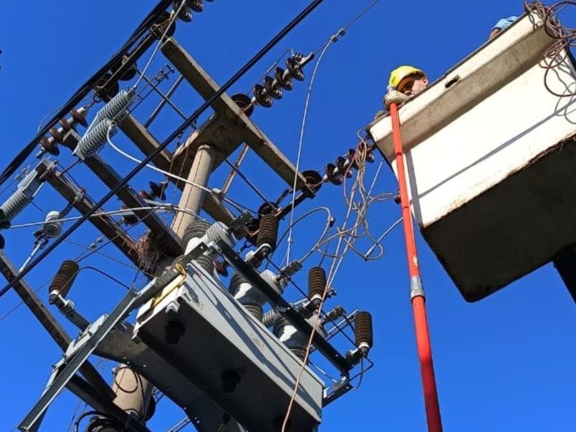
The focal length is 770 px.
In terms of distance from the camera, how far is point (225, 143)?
29.1 feet

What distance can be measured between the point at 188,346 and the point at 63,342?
204 centimetres

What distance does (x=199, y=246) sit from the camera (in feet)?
18.1

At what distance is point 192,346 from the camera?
5.08m

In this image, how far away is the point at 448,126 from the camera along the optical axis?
3883 mm

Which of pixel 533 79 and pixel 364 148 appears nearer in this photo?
pixel 533 79

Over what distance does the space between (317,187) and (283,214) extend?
1.92ft

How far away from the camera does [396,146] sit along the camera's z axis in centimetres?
351

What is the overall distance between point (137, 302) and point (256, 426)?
49.1 inches

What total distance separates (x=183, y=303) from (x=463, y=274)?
74.5 inches

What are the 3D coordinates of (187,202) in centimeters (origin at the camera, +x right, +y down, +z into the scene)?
(-100, -13, 760)

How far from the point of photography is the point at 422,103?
3.92m

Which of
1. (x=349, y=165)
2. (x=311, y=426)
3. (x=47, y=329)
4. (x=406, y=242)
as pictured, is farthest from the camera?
(x=47, y=329)

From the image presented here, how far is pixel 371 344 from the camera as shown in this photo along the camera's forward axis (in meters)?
6.34

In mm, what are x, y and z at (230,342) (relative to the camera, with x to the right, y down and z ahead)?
(-380, 830, 5009)

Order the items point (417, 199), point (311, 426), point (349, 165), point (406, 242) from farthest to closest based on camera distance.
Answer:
point (311, 426), point (349, 165), point (417, 199), point (406, 242)

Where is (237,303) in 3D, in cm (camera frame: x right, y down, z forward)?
(-36, 61, 538)

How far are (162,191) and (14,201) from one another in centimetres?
179

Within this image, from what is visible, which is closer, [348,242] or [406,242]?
[406,242]

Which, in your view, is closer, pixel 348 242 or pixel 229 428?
pixel 348 242

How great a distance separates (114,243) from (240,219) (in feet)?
5.14

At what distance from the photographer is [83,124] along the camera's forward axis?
27.6 ft

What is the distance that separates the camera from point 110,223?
26.5 feet
